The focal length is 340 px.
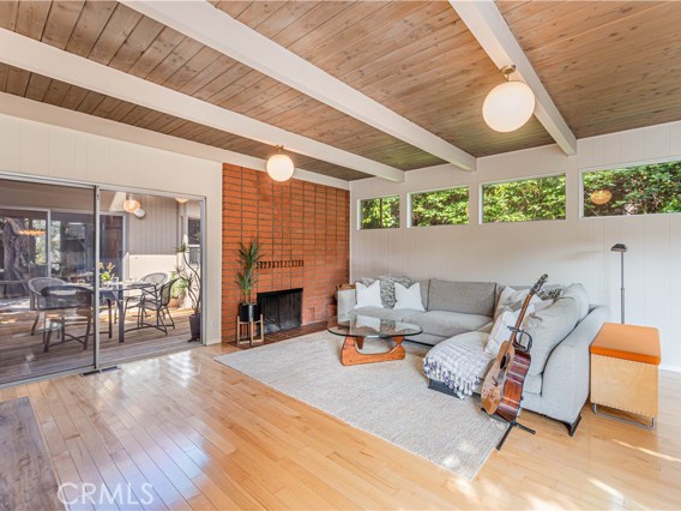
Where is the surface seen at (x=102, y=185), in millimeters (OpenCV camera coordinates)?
(-2602, -765, 3639)

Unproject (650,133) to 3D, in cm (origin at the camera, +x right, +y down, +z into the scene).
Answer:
(342, -134, 374)

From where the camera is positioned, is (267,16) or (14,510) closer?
(14,510)

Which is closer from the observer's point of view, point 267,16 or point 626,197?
point 267,16

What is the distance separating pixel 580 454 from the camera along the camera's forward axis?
2.16 metres

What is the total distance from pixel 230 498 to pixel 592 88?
3998 mm

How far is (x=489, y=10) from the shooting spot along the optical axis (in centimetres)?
187

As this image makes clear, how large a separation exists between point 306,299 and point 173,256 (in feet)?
7.44

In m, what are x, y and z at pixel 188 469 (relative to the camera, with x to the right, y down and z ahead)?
(-0.90, 1.27, 1.98)

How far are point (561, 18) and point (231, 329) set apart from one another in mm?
4736

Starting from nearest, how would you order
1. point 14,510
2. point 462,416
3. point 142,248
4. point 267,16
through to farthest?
1. point 14,510
2. point 267,16
3. point 462,416
4. point 142,248

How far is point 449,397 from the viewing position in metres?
2.91

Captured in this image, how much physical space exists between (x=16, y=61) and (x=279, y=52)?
170cm

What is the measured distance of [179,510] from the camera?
1681mm

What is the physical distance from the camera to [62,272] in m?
3.47

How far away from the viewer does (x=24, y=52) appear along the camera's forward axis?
2163 mm

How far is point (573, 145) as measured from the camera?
159 inches

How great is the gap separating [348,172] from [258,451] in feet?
15.2

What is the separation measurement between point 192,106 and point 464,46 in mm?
2278

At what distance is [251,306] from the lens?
15.5 feet

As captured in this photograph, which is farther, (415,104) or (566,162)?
(566,162)

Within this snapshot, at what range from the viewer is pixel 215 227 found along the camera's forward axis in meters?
4.63

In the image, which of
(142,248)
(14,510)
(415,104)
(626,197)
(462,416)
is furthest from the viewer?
(142,248)
